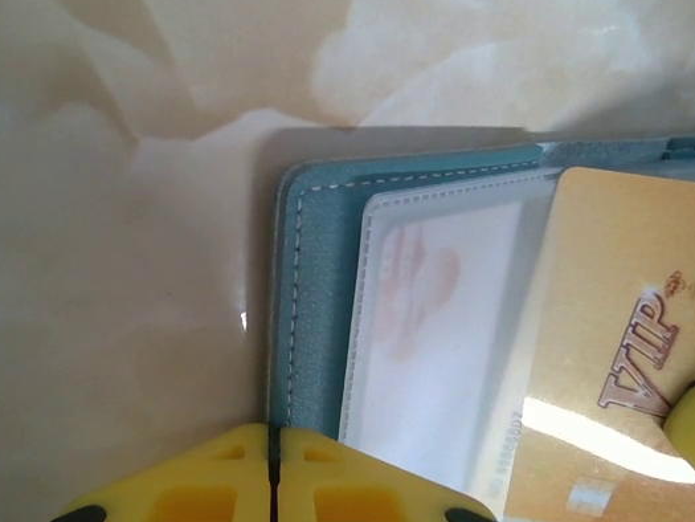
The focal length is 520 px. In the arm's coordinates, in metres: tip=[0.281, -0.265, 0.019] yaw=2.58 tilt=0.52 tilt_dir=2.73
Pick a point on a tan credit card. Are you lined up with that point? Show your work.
Tan credit card: at (620, 330)
Where the gripper would land: (262, 435)
Gap right in the picture ~ 0.077 m
Gap up in the picture ~ 0.011 m
Picture right, in the arm's axes = (cos(yaw), sin(yaw)) = (cos(2.58), sin(2.58)) = (-0.846, 0.533)
Picture up, in the arm's axes = (-sin(yaw), cos(yaw)) = (-0.533, -0.846)
Move = gap right * picture right + gap up * picture up = 0.077 * (-0.846, 0.533) + 0.011 * (-0.533, -0.846) = (-0.071, 0.032) m
Goal = tip + move = (0.281, -0.265) + (-0.071, 0.032) = (0.210, -0.233) m
Distance to move = sqrt((-0.071)**2 + 0.032**2) = 0.078 m
Lined up (within 0.02 m)? 0.078 >= 0.02, so no
